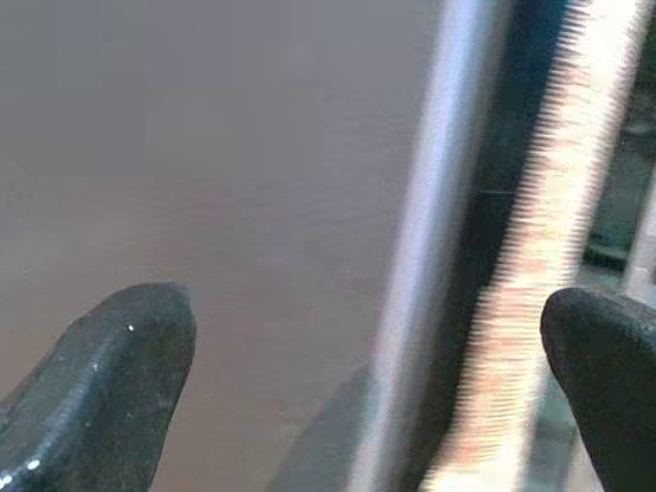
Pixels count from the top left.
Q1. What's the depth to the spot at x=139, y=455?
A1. Around 7.8 centimeters

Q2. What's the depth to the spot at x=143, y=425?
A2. Around 7.8 centimeters

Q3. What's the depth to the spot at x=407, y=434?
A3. Around 15.2 centimeters

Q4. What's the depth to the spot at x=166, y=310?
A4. Around 8.7 centimeters

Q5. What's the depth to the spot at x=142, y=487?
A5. Around 8.0 centimeters

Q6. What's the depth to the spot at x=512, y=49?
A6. Around 12.8 centimeters

